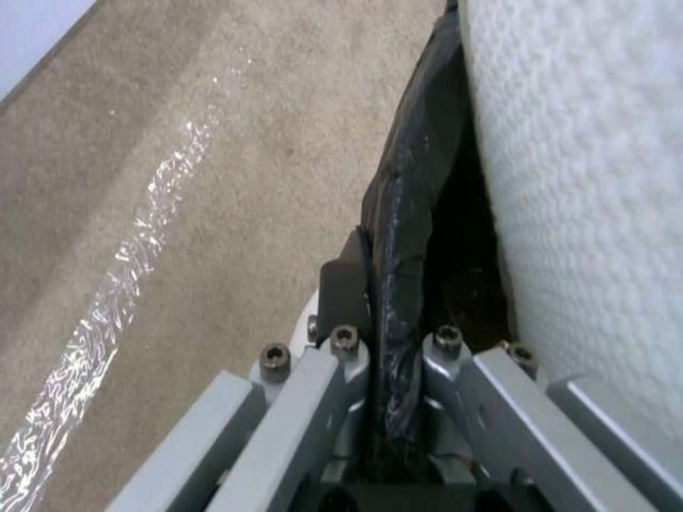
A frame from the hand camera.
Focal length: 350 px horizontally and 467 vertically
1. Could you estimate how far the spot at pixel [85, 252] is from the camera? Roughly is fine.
440 mm.
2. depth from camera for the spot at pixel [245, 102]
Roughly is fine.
610 mm.
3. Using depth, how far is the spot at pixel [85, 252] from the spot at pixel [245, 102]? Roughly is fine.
304 mm.
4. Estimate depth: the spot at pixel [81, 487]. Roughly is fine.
371 mm.
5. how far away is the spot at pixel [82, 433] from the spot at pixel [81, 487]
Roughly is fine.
42 mm.
